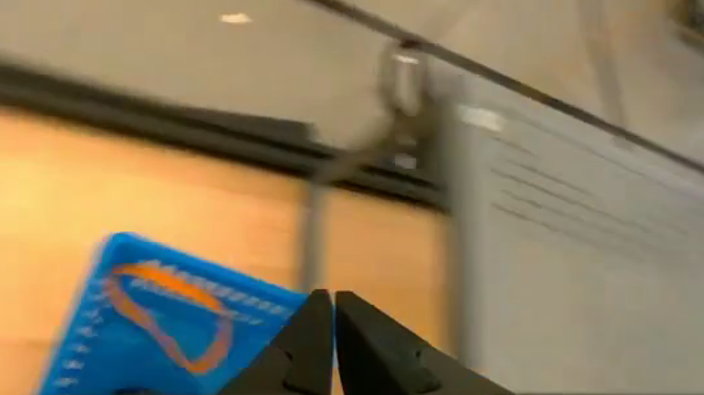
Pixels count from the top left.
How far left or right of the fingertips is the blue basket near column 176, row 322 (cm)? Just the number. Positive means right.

-7.4

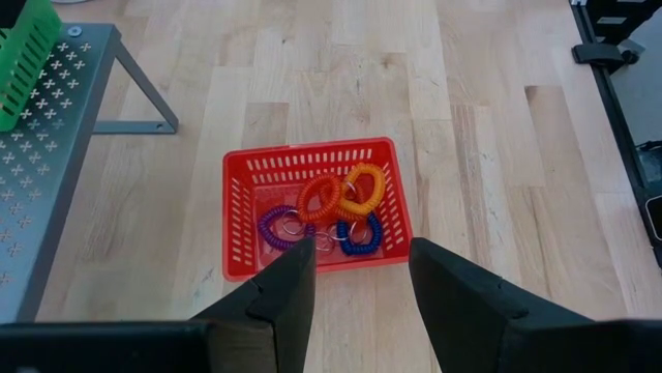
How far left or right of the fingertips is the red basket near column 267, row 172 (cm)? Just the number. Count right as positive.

-7.5

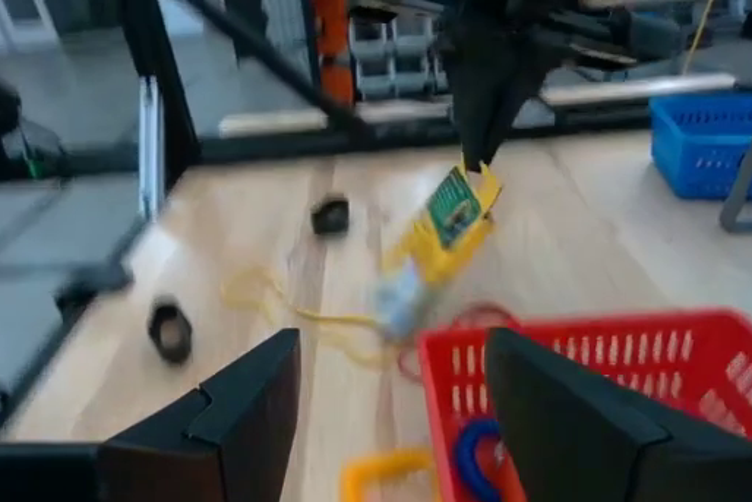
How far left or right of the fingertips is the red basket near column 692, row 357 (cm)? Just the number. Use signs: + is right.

+16.2

